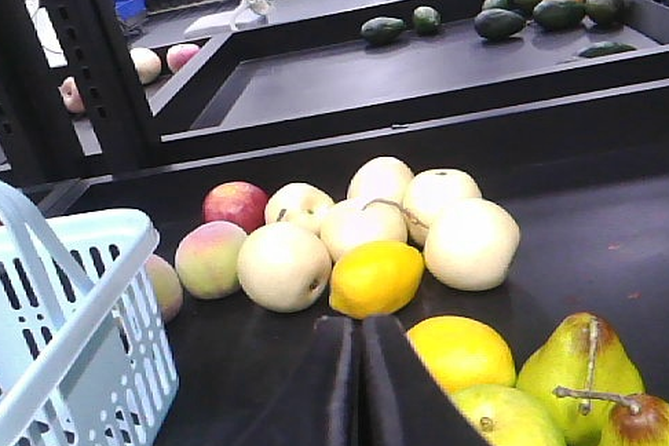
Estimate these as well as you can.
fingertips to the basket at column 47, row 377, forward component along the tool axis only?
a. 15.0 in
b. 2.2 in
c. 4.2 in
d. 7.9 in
d.
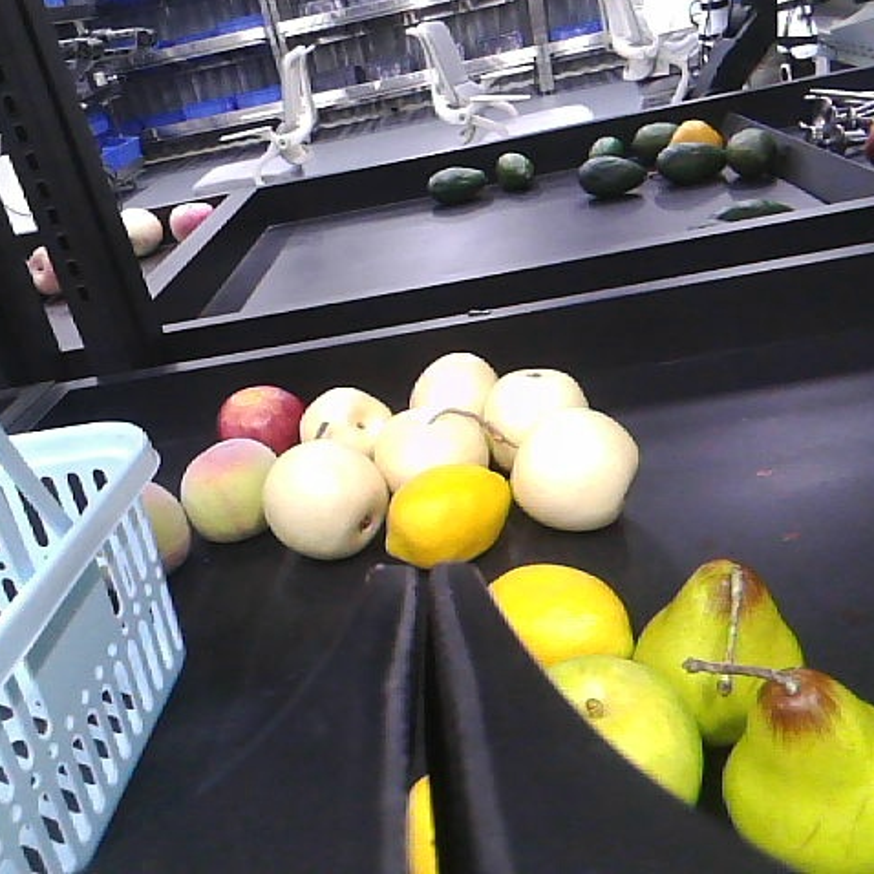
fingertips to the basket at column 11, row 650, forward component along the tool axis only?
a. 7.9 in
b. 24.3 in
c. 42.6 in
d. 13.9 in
a.
